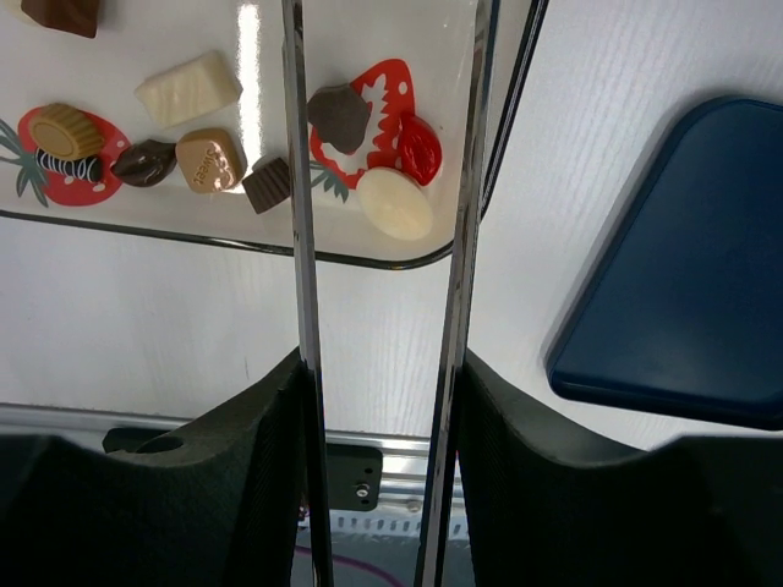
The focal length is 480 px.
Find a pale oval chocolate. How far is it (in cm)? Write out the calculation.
Pixel: (211, 164)
Edge pixels: (182, 172), (235, 150)
Span in the image = √((235 - 182)² + (172 - 150)²) = 57 px
Real span ≈ 2.6 cm
Depth = focal length × real span / span in the image = 480 × 2.6 / 57 = 21.9 cm
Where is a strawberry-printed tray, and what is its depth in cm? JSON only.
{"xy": [404, 54], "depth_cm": 19.6}
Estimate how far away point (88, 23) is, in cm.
17.9
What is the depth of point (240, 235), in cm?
23.9
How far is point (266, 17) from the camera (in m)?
0.189
